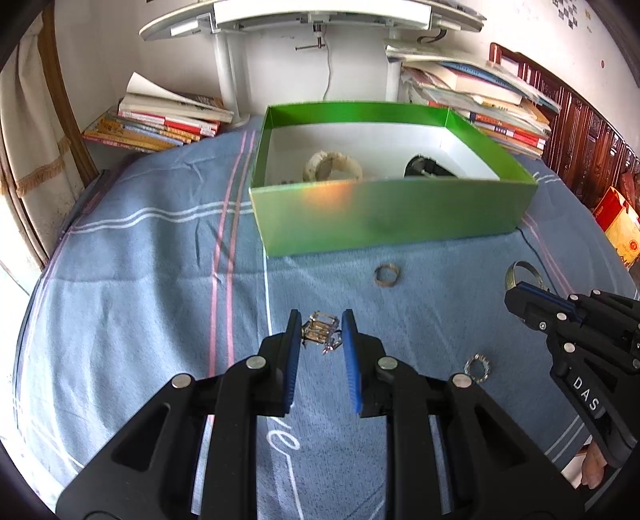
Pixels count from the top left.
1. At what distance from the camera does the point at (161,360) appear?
Maybe 14.7 centimeters.
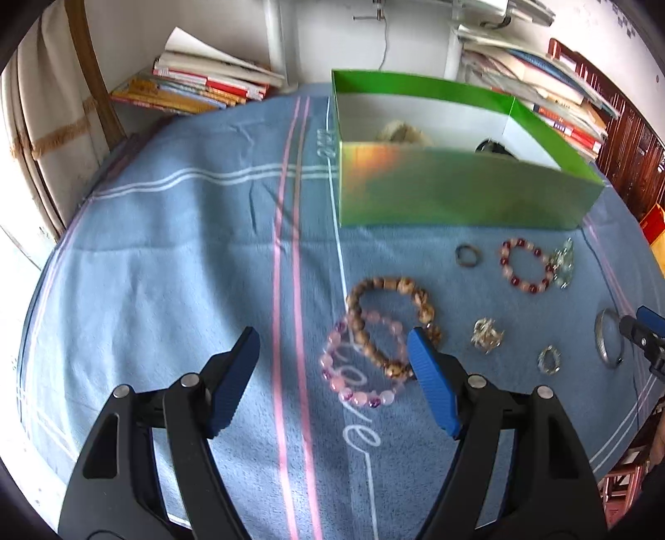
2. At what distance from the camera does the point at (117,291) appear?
Maybe 16.5 centimeters.
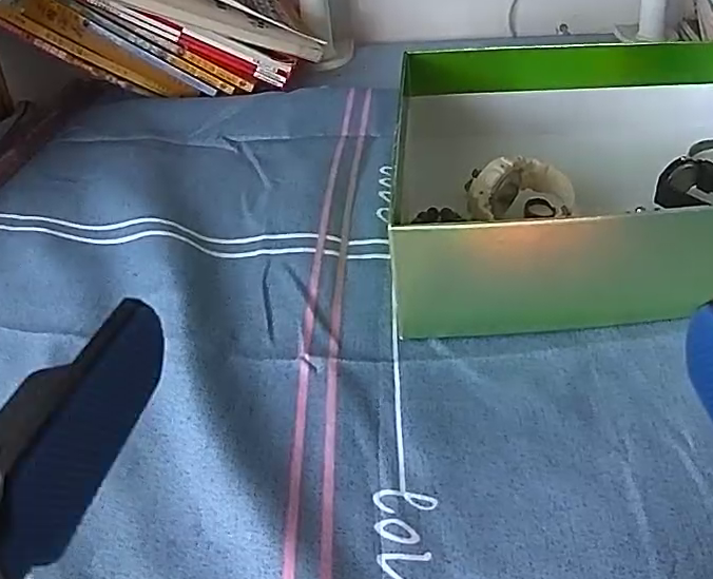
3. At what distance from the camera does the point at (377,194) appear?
Maybe 42.5 centimeters.
